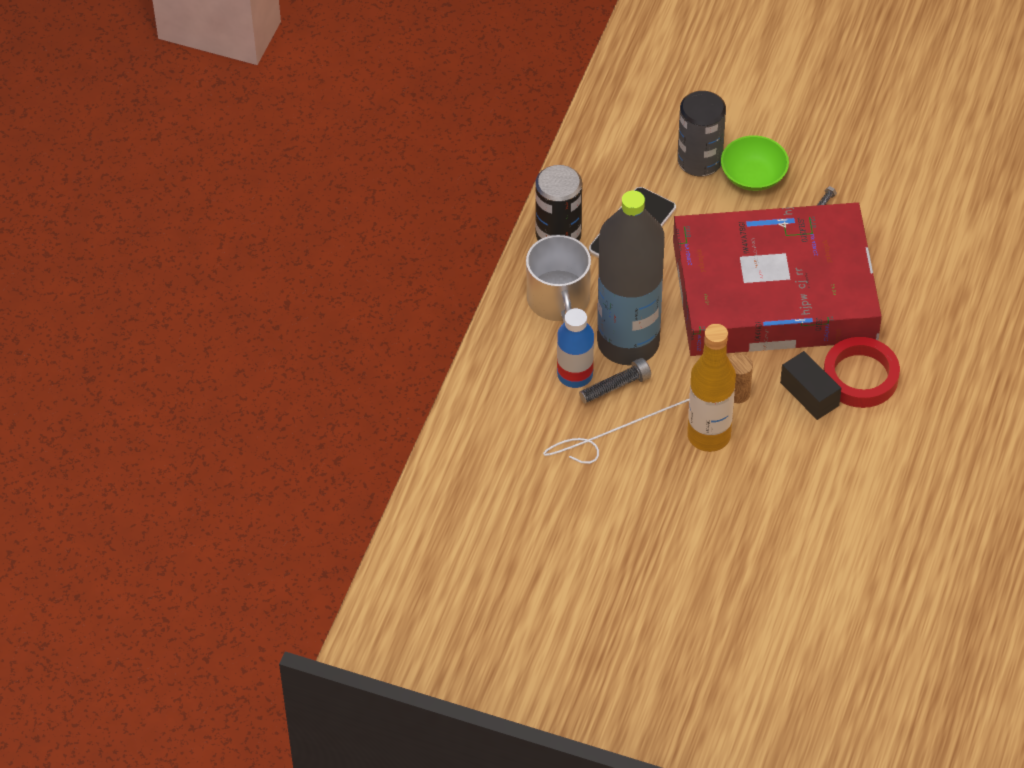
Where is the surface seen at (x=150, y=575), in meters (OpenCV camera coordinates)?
(-0.604, 0.320, 5.244)

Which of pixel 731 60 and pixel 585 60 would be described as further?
pixel 585 60

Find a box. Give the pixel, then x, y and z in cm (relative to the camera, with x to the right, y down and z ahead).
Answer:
(777, 277), at (37.1, -14.9, 439.1)

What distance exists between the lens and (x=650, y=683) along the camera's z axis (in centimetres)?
407.7

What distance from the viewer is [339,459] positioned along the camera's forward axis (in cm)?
537.8

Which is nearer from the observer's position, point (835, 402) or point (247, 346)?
point (835, 402)

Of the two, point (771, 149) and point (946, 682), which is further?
point (771, 149)

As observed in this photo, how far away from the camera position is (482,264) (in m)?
5.62

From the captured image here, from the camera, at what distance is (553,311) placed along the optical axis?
173.50 inches

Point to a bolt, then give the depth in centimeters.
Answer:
(617, 381), 433.5 centimeters

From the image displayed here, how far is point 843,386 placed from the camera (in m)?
4.32

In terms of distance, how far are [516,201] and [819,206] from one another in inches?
51.89

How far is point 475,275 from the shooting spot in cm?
561.0

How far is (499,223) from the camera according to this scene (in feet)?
18.63

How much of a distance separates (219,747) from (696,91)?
135.7 cm

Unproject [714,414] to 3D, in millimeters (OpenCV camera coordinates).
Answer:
(272, 41, 4219)

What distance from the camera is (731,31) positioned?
4743 millimetres

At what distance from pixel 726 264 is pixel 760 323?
112 mm

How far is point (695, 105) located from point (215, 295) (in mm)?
1370
